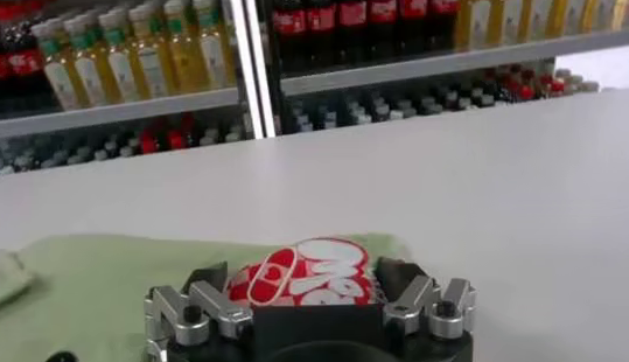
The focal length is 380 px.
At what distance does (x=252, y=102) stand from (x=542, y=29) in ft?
2.370

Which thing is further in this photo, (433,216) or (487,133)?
(487,133)

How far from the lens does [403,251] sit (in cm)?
23.9

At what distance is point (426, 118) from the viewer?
1.398 feet

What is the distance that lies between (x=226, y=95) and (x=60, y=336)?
764mm

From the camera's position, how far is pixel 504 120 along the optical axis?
40.0 centimetres

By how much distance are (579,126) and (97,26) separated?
98.6 cm

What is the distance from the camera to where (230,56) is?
0.906 meters

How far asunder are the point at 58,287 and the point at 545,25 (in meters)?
1.107

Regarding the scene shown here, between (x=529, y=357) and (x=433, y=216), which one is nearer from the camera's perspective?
(x=529, y=357)

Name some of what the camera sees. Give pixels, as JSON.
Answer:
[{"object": "red-and-white logo", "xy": [303, 270]}]

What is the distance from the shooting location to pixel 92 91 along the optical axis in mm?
893

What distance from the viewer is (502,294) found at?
0.202m

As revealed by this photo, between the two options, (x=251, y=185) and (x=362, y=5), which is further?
(x=362, y=5)

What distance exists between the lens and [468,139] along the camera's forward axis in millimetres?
370

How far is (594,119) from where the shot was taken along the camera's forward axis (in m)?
0.380

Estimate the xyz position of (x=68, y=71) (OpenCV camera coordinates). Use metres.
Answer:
(-0.581, -0.257, 0.870)

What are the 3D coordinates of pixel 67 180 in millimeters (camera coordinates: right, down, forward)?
(-254, -1, 378)
